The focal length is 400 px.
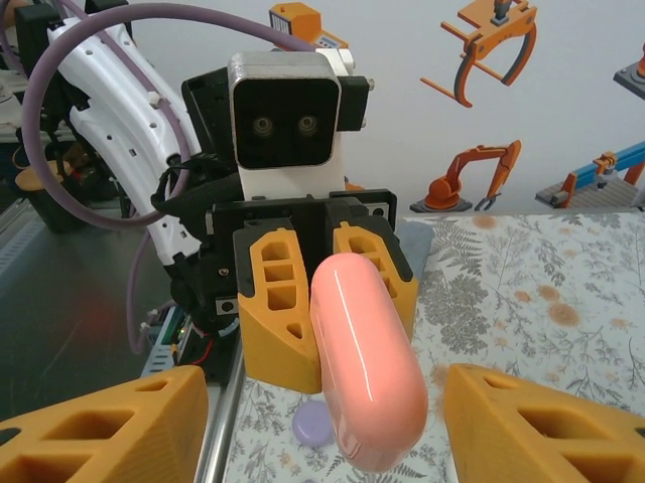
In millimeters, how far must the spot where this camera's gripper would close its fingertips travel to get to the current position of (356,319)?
19

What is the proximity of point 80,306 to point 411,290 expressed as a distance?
633 mm

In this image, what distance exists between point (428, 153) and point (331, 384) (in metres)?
0.688

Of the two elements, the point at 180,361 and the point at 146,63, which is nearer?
the point at 146,63

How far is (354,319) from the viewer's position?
10.5 centimetres

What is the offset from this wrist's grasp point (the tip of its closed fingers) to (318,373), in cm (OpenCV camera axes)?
(-0.2, 0.8, 3.2)

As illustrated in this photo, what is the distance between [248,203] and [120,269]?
58.8cm

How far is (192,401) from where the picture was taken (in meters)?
0.086

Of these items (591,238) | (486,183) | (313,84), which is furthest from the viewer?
(486,183)

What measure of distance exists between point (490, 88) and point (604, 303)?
1.233 ft

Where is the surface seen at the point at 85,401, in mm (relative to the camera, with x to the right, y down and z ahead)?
(-44, 30, 73)

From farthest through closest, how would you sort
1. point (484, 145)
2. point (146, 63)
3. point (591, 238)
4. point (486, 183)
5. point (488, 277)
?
point (486, 183)
point (484, 145)
point (591, 238)
point (488, 277)
point (146, 63)

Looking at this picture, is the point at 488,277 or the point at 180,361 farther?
the point at 488,277

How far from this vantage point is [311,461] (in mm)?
426

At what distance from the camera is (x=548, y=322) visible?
54.0 cm

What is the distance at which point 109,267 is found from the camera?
68.4 centimetres

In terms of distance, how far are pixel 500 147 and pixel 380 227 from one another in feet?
2.129

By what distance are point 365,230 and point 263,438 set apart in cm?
37.1

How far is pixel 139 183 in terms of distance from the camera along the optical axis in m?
0.422

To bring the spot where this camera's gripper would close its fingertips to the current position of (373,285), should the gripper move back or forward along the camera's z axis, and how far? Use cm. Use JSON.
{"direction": "forward", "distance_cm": 2.0}

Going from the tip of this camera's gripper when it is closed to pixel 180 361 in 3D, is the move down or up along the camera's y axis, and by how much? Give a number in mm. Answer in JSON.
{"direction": "down", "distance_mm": 125}

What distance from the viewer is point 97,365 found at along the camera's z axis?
534 millimetres

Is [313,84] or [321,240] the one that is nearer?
[313,84]

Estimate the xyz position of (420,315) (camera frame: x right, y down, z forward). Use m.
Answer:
(0.138, 0.106, 0.564)

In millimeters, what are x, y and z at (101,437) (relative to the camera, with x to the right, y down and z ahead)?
(-41, 37, 73)

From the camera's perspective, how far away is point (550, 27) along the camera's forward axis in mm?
592

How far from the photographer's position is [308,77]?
0.479 ft
